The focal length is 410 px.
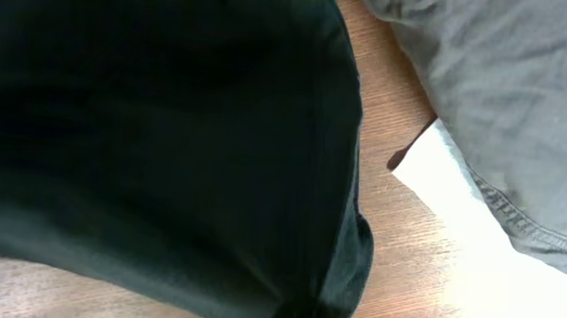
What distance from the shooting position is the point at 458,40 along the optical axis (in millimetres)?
203

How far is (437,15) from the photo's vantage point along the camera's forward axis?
201 millimetres

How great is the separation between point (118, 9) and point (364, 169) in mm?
190

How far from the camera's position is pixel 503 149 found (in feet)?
0.726

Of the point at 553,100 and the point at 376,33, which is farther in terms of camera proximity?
the point at 376,33

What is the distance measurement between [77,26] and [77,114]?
0.186 ft

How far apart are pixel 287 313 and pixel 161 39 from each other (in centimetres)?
22.3

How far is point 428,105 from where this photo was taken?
268mm

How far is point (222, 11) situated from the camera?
25.1 centimetres

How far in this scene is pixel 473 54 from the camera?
20.5 centimetres

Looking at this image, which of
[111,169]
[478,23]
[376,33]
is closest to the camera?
[478,23]

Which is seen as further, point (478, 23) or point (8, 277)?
point (8, 277)

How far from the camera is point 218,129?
26.2 cm

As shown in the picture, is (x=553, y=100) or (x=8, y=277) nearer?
(x=553, y=100)

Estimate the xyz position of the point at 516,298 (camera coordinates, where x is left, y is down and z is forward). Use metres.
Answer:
(-0.181, 0.109, 0.302)

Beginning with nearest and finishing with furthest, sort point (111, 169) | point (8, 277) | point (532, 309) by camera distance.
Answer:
1. point (111, 169)
2. point (532, 309)
3. point (8, 277)

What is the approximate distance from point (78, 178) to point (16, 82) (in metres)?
0.077

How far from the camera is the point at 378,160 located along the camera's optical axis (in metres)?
0.281

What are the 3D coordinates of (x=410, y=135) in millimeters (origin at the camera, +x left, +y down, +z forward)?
(-87, -16, 274)

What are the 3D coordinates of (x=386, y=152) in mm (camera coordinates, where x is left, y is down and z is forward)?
(-72, -5, 279)

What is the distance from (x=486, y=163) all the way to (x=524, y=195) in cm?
3.3

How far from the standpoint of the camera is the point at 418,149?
276 mm

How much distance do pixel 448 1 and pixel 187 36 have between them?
0.503ft
